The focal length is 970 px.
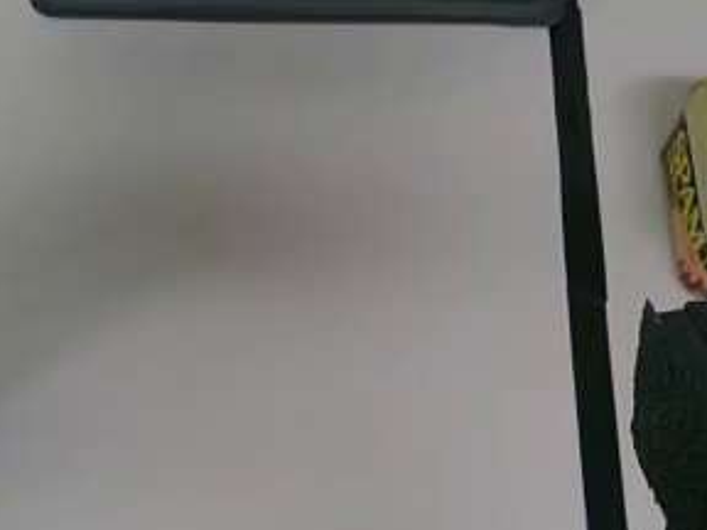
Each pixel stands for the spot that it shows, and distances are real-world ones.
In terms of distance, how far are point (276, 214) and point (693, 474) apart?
0.401 metres

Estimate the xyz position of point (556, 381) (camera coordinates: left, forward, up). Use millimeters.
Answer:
(-95, 451, -55)

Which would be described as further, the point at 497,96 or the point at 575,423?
the point at 497,96

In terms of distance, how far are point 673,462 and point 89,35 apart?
0.493 meters

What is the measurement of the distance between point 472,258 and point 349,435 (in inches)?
4.24

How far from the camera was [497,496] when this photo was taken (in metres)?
0.428

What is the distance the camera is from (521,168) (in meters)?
0.500

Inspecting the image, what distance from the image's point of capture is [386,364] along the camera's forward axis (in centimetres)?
45.5

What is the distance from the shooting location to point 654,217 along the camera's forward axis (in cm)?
48.7

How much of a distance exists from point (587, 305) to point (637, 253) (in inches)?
1.54

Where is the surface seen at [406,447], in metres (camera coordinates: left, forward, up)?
(-0.024, 0.438, -0.083)

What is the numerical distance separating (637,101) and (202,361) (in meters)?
0.268

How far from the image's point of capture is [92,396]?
44.9 centimetres

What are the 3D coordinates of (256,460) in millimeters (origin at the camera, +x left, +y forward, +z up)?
(43, 435, -88)

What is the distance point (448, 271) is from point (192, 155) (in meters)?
0.146

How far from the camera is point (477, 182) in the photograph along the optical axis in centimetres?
49.6

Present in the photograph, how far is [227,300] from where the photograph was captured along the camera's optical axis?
18.44 inches

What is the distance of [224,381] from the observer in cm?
45.1

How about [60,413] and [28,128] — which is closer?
[60,413]

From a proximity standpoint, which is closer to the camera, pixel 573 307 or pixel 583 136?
pixel 573 307

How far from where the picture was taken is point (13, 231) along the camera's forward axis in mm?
485
